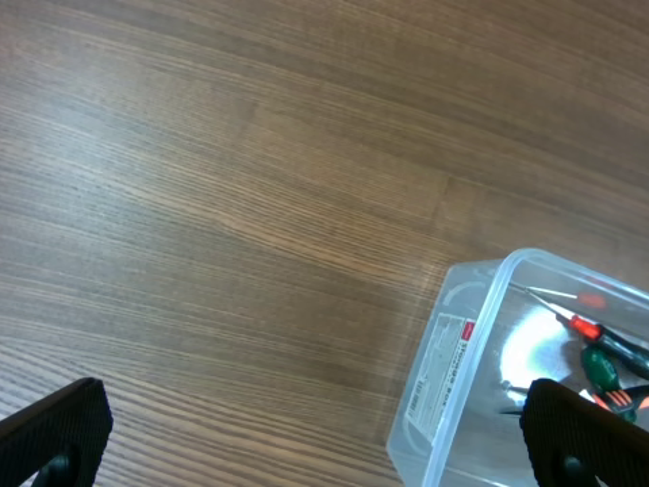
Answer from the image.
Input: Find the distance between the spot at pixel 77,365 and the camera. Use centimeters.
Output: The depth is 30.7 centimeters.
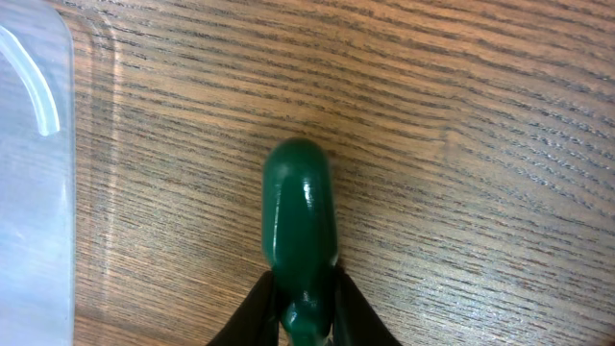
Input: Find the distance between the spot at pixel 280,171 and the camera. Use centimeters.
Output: The depth is 8.0 centimeters.
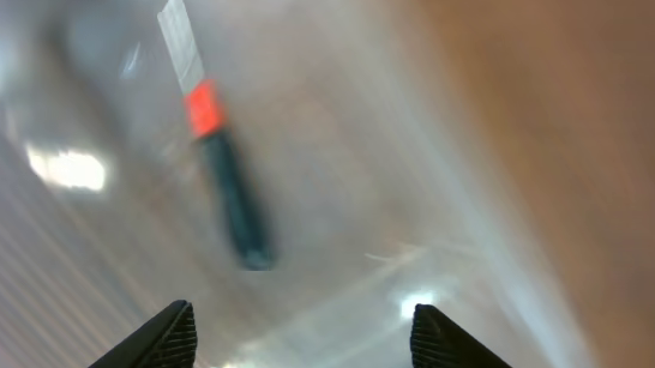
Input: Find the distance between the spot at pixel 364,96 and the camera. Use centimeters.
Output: The depth is 21.7 centimeters.
